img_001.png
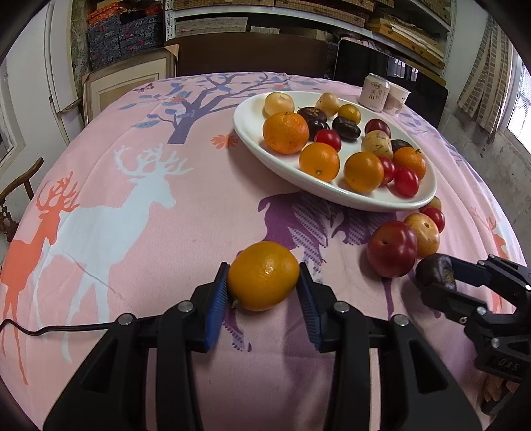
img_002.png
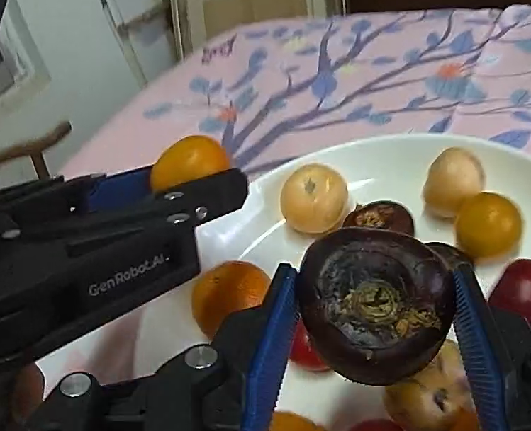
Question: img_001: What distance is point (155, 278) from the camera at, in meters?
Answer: 0.120 metres.

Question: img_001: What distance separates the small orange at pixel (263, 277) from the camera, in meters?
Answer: 0.098 metres.

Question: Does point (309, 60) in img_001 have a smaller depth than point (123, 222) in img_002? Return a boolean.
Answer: False

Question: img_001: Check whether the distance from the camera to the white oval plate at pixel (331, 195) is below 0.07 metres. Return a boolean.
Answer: False

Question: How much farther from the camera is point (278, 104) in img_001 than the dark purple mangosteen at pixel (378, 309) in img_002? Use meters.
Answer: 0.128 metres.

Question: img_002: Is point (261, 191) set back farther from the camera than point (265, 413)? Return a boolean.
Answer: True

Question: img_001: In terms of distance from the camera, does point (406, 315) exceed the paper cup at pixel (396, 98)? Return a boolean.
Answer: False

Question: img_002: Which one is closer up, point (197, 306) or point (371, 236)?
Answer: Point (371, 236).

